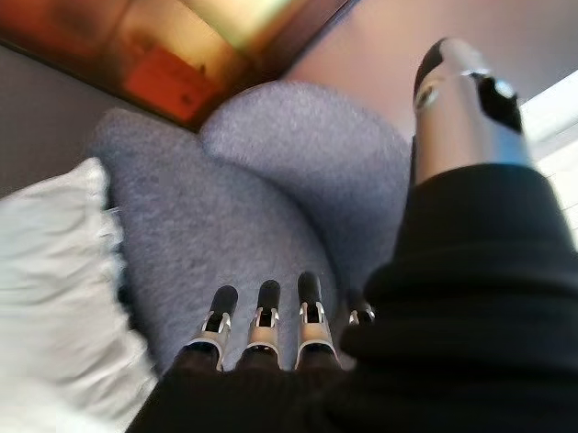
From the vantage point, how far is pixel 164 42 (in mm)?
1027

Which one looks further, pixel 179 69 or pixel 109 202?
pixel 179 69

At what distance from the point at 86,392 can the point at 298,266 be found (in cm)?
45.6

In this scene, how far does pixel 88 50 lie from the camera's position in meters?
0.956

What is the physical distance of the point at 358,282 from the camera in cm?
78.6

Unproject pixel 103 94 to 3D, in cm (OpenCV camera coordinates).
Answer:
(-67.3, -44.5, 103.6)

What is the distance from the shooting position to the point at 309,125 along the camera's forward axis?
73.6 centimetres

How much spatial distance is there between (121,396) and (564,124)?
1579mm

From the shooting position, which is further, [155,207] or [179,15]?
[179,15]

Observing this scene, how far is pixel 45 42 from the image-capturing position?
0.889 meters

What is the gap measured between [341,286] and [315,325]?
2.376ft

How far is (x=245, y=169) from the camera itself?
748 mm

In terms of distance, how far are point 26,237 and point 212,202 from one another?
0.280 metres

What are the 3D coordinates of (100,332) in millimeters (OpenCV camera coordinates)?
(-235, 146, 351)

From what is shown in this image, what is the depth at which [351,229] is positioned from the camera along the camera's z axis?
33.93 inches

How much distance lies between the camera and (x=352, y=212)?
867mm

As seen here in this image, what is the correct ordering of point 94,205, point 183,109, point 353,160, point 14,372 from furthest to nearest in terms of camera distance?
point 183,109
point 353,160
point 94,205
point 14,372

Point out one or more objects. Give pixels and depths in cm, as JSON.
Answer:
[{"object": "cushion", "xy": [53, 280], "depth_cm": 35.4}]
